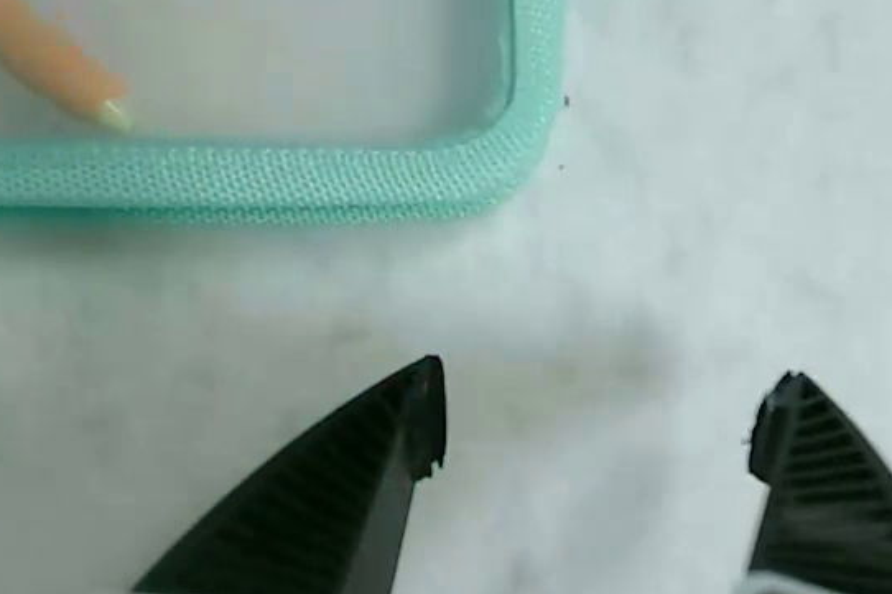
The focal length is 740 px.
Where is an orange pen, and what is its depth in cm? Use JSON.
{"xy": [37, 51], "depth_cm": 15.6}
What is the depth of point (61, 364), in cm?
15.5
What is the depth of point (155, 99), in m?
0.159
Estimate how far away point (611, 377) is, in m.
0.163
